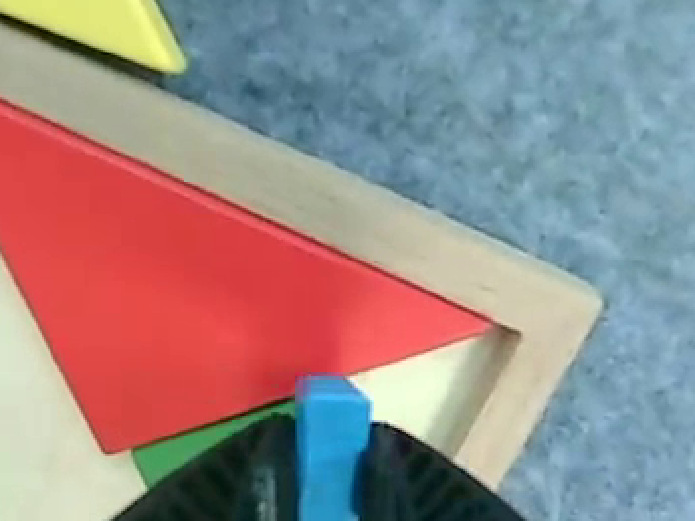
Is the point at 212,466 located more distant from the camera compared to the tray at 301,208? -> no
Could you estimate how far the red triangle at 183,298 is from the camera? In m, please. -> 0.143 m
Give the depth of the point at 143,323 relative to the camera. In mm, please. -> 144 mm
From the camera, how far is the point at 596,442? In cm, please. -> 15.8 cm
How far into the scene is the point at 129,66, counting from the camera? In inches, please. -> 5.5 in
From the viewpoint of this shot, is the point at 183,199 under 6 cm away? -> no
